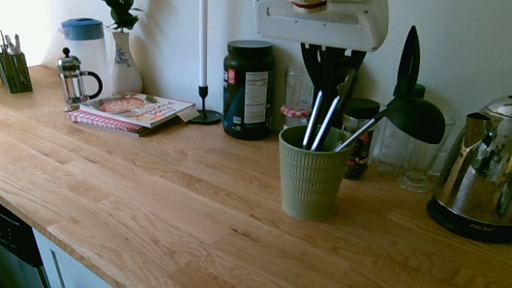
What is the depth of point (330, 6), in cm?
49.1
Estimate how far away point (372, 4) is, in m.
0.468
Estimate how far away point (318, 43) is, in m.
0.556
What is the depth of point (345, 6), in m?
0.480
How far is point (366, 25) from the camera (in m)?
0.491
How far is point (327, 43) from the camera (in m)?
0.548
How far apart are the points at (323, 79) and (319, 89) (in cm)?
2.1
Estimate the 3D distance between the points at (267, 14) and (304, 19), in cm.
6.2
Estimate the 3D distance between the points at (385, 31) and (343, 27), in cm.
5.5
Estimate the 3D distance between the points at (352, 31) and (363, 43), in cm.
2.1
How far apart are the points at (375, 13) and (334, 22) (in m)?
0.060
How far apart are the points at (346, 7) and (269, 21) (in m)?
0.134
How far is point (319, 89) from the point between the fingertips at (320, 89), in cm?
1.6
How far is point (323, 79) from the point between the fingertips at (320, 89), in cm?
3.4
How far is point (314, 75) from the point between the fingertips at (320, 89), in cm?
3.7
